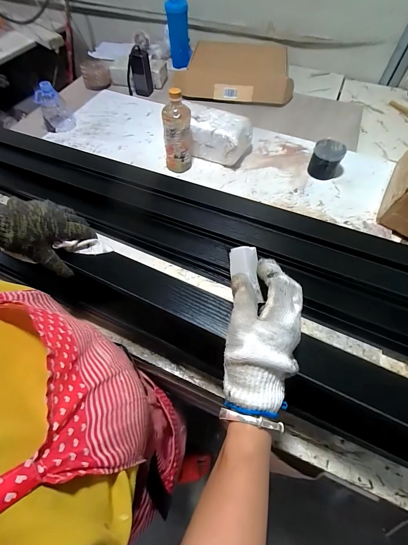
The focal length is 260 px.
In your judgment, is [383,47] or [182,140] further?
[383,47]

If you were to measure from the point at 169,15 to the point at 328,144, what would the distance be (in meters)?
0.951

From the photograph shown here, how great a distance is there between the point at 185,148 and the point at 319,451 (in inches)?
29.39

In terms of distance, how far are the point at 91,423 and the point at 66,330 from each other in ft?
0.280

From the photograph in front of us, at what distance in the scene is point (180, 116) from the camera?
679 mm

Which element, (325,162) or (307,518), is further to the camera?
(307,518)

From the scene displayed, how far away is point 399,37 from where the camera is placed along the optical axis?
976 millimetres

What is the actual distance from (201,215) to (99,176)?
0.962 feet

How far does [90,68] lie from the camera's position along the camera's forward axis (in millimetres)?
1135

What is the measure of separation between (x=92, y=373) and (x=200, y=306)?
164mm

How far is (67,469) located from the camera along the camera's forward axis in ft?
0.589

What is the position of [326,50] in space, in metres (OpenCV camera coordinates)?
(0.530, -0.959, 1.144)

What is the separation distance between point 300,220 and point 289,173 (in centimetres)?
28.8

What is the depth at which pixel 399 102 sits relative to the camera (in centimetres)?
104.6

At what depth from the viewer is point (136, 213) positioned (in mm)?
639

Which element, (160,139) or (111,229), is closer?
(111,229)

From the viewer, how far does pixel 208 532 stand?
23.6 cm

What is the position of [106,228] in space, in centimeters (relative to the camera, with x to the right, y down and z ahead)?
(-23.5, -10.6, 63.8)

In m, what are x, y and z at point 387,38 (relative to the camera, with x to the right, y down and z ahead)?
(0.686, -0.874, 0.992)

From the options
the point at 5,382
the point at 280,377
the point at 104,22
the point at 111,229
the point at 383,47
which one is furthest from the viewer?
the point at 104,22

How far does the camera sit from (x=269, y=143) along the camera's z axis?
887 mm

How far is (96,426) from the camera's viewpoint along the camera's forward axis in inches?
8.58

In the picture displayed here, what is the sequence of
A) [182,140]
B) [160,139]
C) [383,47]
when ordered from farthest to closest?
[383,47]
[160,139]
[182,140]
